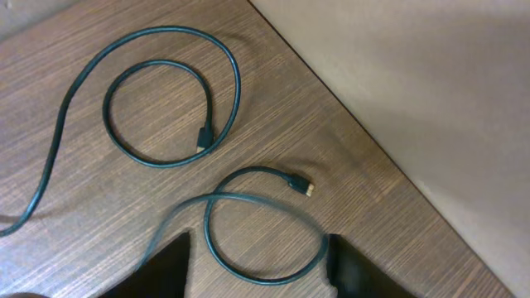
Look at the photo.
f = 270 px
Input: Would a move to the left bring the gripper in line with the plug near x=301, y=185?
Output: No.
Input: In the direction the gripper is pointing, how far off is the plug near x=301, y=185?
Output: Still 16.4 cm.
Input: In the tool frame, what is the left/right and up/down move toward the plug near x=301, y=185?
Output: It's 3.8 cm to the right and 7.8 cm down in the gripper's frame.
